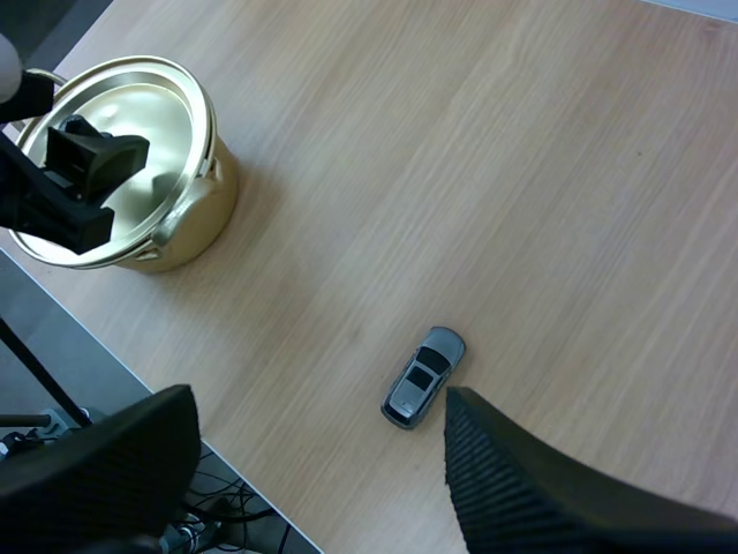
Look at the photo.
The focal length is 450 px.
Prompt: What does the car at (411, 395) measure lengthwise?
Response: 2.6 inches

